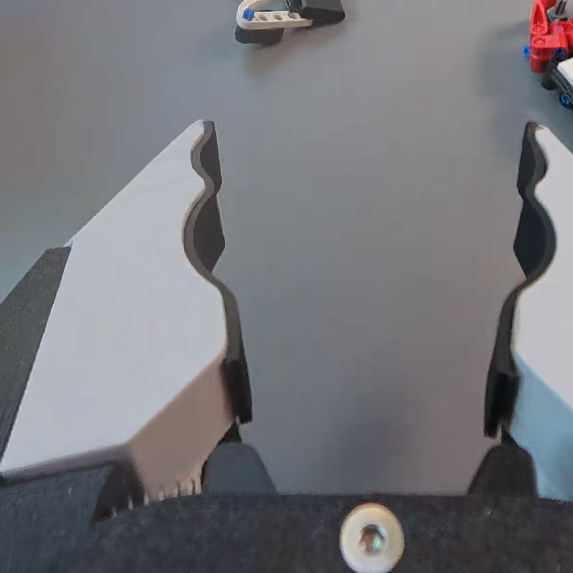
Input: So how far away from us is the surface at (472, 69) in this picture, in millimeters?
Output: 220 millimeters
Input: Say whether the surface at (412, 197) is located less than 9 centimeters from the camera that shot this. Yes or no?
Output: no
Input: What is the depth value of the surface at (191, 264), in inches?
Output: 3.6 inches
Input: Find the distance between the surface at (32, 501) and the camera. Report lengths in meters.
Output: 0.068 meters
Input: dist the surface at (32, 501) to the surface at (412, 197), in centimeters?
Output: 16.6 centimeters
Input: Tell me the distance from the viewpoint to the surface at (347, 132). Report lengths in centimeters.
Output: 21.7 centimeters
